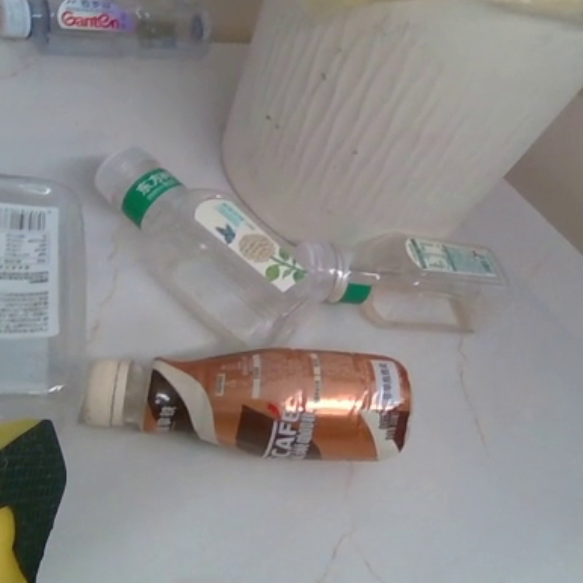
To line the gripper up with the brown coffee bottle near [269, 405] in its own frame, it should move 4.0 cm to the left and 13.4 cm down.
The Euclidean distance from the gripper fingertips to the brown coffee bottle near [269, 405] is 20.9 cm.
